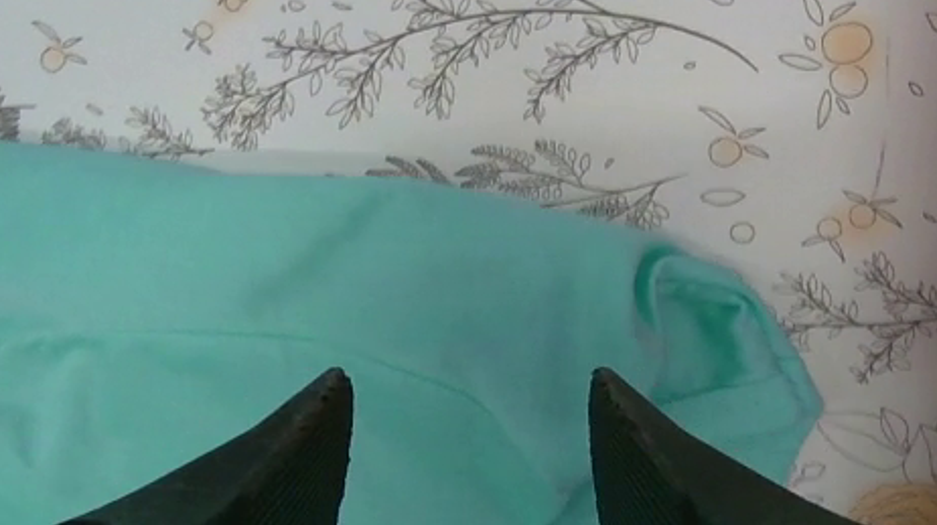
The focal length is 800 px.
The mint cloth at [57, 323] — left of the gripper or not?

Yes.

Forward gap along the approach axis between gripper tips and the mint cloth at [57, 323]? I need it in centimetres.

6.9 cm.

